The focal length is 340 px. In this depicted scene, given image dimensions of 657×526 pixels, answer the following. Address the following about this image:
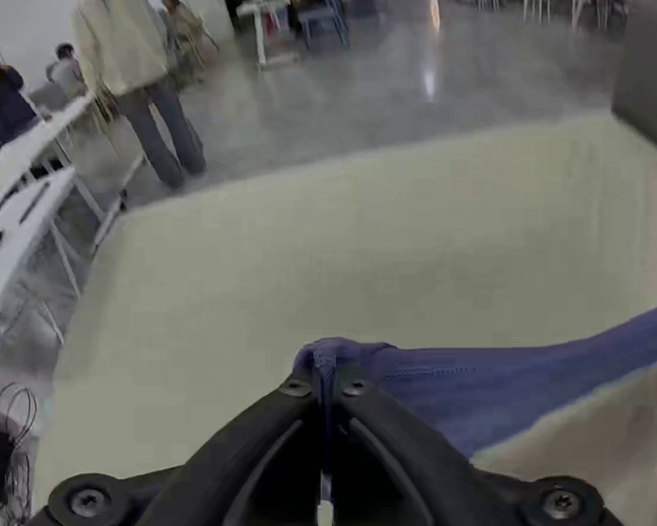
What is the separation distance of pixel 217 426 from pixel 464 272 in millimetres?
574

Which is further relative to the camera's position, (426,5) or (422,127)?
(426,5)

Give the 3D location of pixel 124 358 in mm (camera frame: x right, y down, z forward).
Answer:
(-476, 240, 689)

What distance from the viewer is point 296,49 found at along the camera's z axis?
3754 mm

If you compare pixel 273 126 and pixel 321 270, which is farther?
pixel 273 126

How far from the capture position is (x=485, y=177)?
847 millimetres

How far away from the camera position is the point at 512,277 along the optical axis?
638 millimetres

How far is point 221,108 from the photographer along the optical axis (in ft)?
9.388

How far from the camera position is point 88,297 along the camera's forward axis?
841 mm

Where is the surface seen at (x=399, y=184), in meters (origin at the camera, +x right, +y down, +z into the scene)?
(0.198, -0.215, 0.896)

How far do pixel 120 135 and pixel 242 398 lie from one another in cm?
373.5

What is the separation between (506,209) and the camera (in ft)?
2.488

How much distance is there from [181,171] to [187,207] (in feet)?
3.900

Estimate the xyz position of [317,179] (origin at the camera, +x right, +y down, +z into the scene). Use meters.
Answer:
(-0.033, -0.247, 0.983)

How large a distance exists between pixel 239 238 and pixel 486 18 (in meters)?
5.298

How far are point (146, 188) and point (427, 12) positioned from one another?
516.7 centimetres

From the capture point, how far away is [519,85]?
2200 mm

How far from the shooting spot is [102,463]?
0.526 m

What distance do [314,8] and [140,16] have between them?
2.896m

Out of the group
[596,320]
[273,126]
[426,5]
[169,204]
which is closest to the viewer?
[596,320]

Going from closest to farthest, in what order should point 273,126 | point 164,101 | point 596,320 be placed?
1. point 596,320
2. point 164,101
3. point 273,126

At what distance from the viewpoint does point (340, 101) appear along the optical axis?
8.045ft

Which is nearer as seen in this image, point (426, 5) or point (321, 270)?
point (321, 270)
